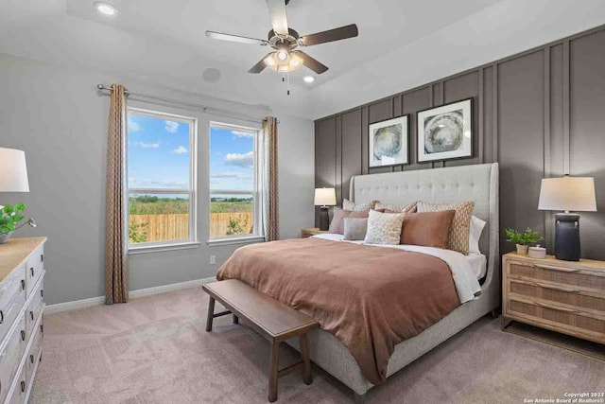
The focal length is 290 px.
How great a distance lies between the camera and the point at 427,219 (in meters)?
2.95

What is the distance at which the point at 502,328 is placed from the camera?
8.78 feet

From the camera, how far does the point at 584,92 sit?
104 inches

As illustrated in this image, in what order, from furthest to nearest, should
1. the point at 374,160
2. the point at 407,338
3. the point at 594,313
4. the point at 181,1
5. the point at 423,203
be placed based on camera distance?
the point at 374,160, the point at 423,203, the point at 181,1, the point at 594,313, the point at 407,338

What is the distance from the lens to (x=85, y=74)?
332 centimetres

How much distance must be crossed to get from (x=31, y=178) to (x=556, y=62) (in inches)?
209

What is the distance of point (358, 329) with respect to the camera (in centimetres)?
166

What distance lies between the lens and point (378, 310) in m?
1.72

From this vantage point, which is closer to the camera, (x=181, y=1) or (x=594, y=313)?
(x=594, y=313)

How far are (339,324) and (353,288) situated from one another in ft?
0.73

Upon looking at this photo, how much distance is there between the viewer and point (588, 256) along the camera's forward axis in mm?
2600

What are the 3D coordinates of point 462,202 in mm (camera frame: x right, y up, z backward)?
(1698, -10, -3121)

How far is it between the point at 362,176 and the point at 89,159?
3.51 m

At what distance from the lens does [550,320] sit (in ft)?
7.98

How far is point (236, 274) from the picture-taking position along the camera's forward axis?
2830mm

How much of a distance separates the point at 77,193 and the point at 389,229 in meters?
3.44

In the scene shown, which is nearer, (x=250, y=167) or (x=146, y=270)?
(x=146, y=270)

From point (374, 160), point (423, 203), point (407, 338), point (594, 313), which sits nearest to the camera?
point (407, 338)

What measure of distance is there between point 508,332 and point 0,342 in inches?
134

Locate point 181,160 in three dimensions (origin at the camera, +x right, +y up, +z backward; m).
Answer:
(-1.71, 0.58, -4.14)

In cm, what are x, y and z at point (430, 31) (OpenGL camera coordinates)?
(136, 180, -312)

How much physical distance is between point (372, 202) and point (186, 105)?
2839mm

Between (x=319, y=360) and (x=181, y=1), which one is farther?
(x=181, y=1)
